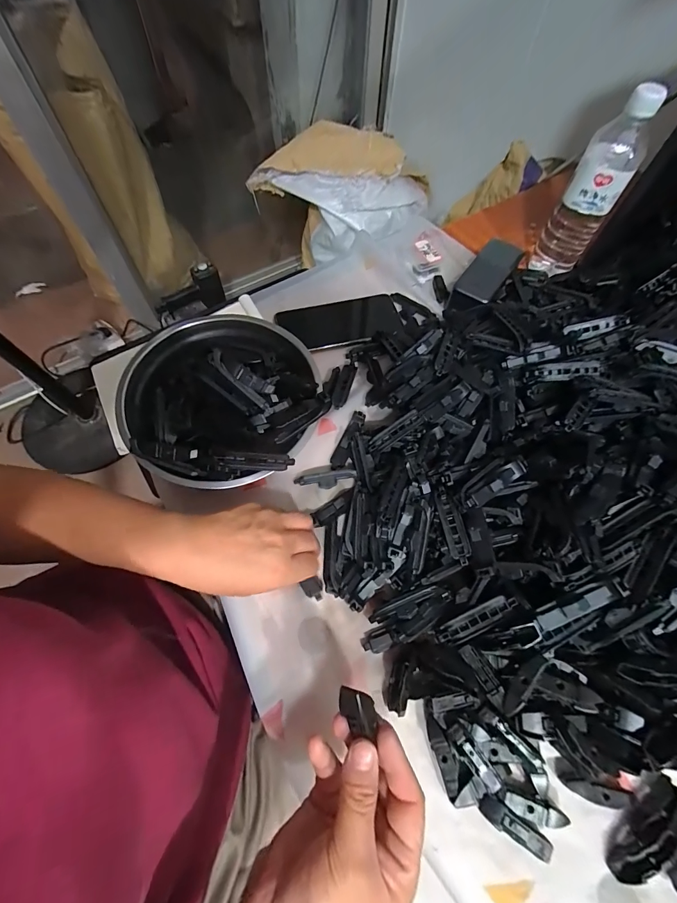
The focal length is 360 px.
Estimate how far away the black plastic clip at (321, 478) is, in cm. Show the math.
Endpoints: (295, 477), (356, 477)
Physical span ≈ 6.7 cm
Span in the image = 356 - 295 = 61 px
Distance = focal length × physical span / span in the image = 360 × 6.7 / 61 = 39.5 cm
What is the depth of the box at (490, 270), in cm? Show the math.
Endpoints: (509, 243), (457, 310)
Physical span ≈ 11.8 cm
Span in the image = √((509 - 457)² + (310 - 243)²) = 85 px
Distance = focal length × physical span / span in the image = 360 × 11.8 / 85 = 50.0 cm
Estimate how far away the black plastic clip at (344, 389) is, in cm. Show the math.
Endpoints: (351, 363), (335, 409)
Physical span ≈ 6.1 cm
Span in the image = √((351 - 335)² + (409 - 363)²) = 49 px
Distance = focal length × physical span / span in the image = 360 × 6.1 / 49 = 44.8 cm
